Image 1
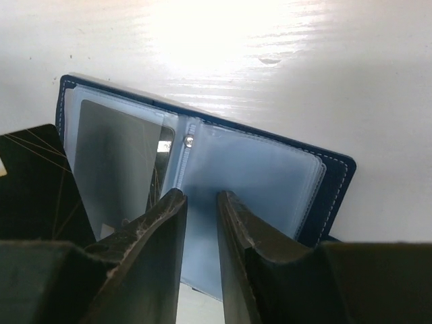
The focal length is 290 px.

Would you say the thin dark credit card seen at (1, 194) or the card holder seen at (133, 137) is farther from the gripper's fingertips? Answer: The thin dark credit card.
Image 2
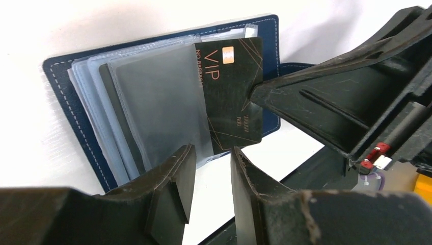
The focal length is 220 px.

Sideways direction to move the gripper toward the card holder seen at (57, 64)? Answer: Left.
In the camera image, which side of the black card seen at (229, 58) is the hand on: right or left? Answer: Left.
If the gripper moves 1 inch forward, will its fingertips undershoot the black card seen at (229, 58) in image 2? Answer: Yes.
